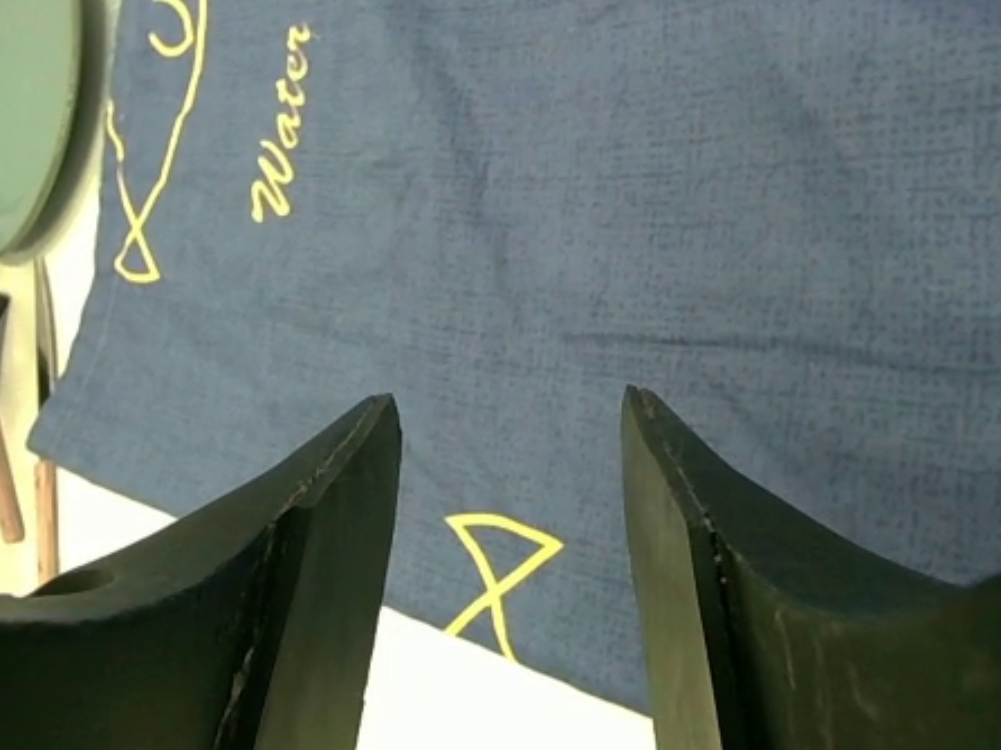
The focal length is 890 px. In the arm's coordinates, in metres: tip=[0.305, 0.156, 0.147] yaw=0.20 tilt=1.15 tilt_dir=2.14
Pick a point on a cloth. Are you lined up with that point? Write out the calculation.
Cloth: at (793, 90)
Spot straight below the gripper: (793, 412)
Error right in the image ≈ 0.007 m
Error up in the image ≈ 0.086 m
Image right, in the arm's axes = (cos(yaw), sin(yaw)) = (cos(0.20), sin(0.20)) = (0.980, 0.199)
Image up, in the arm's axes = (-sin(yaw), cos(yaw)) = (-0.199, 0.980)
Move = error right × image right + error up × image up = 0.007 × (0.980, 0.199) + 0.086 × (-0.199, 0.980) = (-0.010, 0.086) m
New position = tip + move = (0.305, 0.156) + (-0.010, 0.086) = (0.295, 0.242) m
Length of the move = √((-0.010)² + 0.086²) = 0.087 m
Lined up (within 0.02 m)? 0.087 ≥ 0.02, so no
